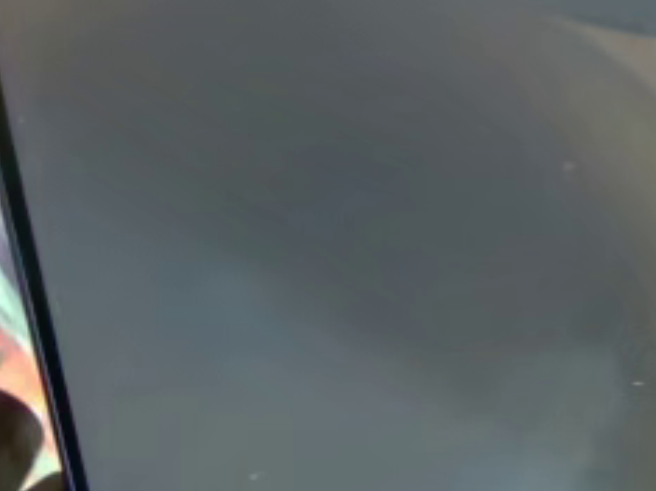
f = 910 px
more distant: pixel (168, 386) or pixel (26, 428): Pixel (26, 428).
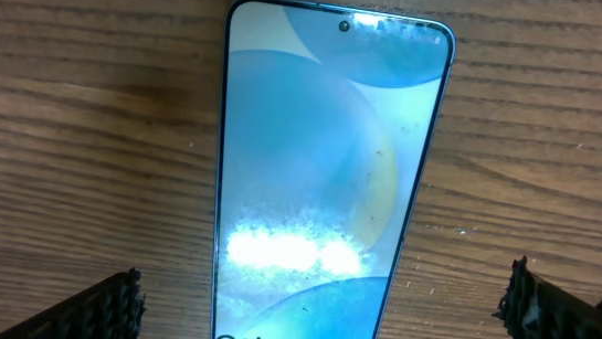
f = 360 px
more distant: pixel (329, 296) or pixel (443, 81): Pixel (329, 296).
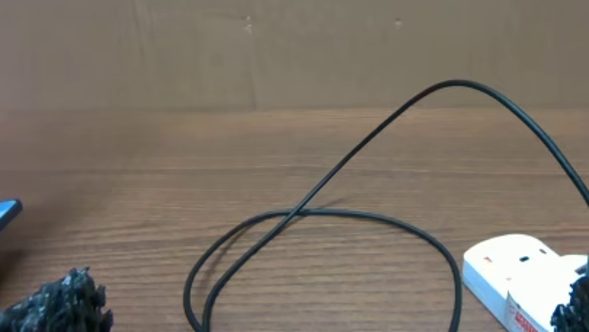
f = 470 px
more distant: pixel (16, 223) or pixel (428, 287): Pixel (16, 223).
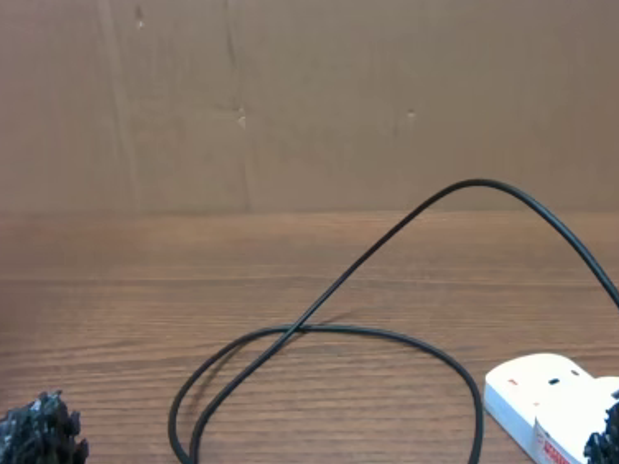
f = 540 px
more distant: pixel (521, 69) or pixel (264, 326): Pixel (521, 69).
